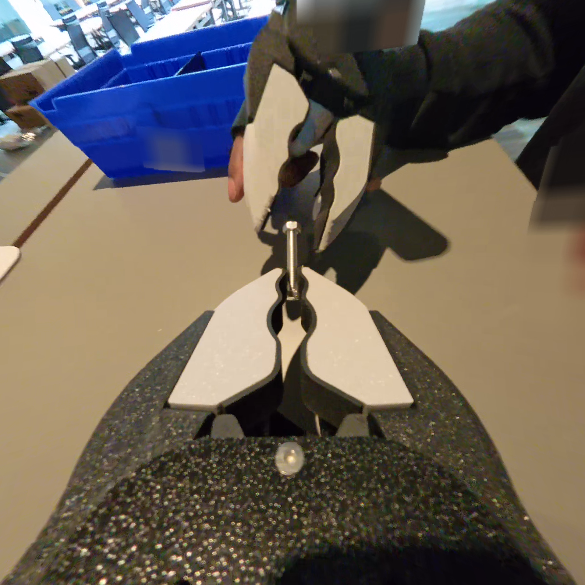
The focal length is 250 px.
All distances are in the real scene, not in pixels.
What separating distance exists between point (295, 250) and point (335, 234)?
0.030 m

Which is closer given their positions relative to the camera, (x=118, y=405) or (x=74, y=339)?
(x=118, y=405)

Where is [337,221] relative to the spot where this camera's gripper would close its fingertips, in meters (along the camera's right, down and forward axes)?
(0.027, -0.034, 0.006)

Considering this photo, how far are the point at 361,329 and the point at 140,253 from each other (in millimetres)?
270

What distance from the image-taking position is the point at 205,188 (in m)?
0.321

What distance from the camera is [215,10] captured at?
4.244 metres

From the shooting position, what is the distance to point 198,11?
3619 millimetres

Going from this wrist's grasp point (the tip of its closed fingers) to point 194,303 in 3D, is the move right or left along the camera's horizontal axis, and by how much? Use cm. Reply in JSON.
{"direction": "left", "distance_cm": 8.9}

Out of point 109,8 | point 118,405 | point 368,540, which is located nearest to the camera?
point 368,540

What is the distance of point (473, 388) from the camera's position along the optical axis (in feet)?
0.497

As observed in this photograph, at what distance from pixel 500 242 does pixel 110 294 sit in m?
0.361

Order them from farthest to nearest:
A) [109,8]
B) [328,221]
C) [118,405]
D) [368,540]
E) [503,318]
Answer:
[109,8]
[503,318]
[328,221]
[118,405]
[368,540]

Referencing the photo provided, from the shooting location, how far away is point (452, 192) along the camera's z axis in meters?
0.247

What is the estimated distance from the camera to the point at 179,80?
0.842 ft

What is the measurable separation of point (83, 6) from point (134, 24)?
2.150 m

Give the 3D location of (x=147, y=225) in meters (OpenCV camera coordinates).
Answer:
(-0.175, -0.082, 0.297)

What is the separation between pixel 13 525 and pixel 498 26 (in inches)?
21.86

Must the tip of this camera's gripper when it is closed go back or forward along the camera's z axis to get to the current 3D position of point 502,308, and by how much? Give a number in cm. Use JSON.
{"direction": "forward", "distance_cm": 3.1}

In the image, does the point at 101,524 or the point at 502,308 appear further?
the point at 502,308

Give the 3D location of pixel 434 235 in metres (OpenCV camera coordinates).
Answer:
(0.128, -0.051, 0.221)

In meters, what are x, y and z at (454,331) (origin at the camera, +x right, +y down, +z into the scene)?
(0.114, 0.027, 0.172)

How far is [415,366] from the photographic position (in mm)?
75

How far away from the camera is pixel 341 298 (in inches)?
4.10

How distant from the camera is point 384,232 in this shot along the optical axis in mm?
232

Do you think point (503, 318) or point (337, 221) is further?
point (503, 318)

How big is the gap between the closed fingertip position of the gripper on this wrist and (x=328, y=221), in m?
0.039

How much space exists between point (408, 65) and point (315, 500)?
33.6 cm
